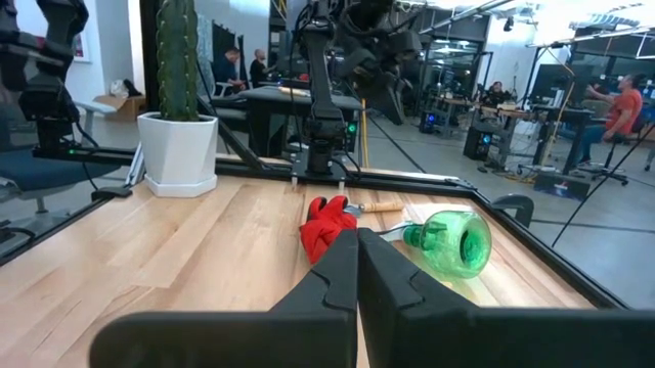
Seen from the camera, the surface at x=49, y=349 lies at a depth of 280 mm.
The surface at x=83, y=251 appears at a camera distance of 418 mm.
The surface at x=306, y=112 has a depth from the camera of 1179 mm.
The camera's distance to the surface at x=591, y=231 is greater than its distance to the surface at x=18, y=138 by 1214 mm.
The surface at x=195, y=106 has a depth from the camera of 612 mm.
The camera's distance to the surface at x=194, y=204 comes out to 590 mm.
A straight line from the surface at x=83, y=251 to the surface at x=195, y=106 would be 310 mm long.
